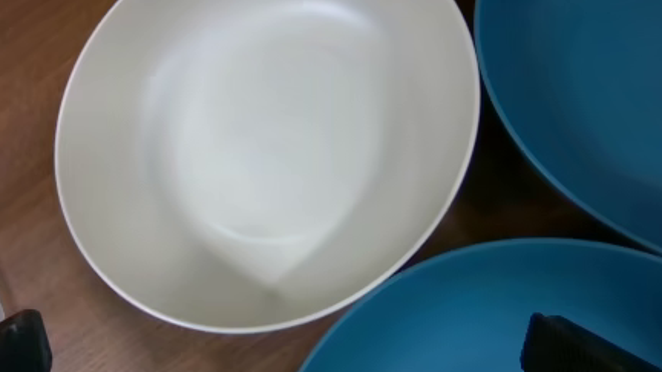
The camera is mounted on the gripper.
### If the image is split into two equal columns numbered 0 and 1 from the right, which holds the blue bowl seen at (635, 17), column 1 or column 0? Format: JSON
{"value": "column 0"}

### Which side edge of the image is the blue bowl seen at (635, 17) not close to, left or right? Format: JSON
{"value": "left"}

